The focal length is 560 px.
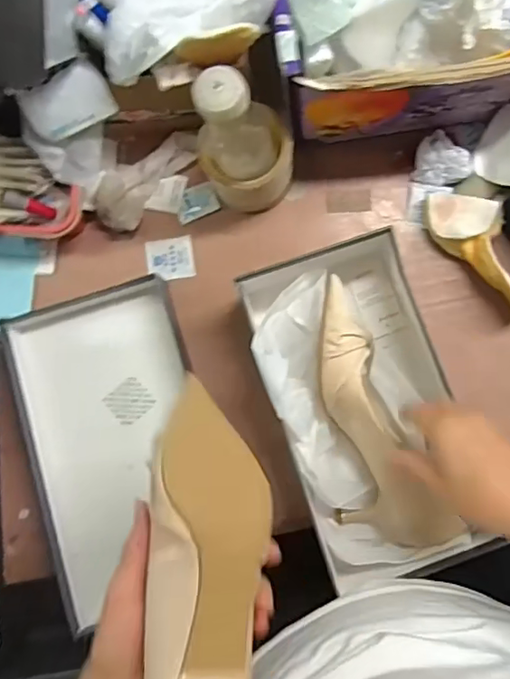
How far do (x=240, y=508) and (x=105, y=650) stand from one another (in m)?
0.116

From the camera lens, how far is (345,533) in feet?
1.776

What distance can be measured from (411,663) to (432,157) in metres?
0.450

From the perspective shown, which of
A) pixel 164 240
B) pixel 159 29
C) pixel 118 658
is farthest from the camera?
pixel 164 240

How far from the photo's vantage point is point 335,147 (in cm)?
59.7

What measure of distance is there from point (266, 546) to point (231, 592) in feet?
0.115

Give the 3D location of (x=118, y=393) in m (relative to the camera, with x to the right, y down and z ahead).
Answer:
(-0.135, 0.052, 0.604)

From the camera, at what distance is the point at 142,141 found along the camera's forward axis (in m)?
0.617

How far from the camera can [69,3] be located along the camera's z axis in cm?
46.5

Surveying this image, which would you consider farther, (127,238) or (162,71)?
(127,238)

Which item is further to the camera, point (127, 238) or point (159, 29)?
point (127, 238)

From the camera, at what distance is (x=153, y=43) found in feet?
1.482

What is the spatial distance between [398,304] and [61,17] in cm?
39.9

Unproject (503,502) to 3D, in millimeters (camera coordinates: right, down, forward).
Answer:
(165, 107, 366)

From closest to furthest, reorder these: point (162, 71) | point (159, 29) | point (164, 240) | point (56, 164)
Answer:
point (159, 29), point (162, 71), point (56, 164), point (164, 240)

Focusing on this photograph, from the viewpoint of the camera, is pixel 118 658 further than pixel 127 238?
No

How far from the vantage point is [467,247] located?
1.819 feet

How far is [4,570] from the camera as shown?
0.596 meters

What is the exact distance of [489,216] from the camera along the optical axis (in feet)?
1.795

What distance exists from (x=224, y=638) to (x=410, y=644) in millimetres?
117

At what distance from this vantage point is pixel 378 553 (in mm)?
521

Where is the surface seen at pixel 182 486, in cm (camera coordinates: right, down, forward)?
(-4.6, 9.5, 39.1)

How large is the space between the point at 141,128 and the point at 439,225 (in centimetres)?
33.4
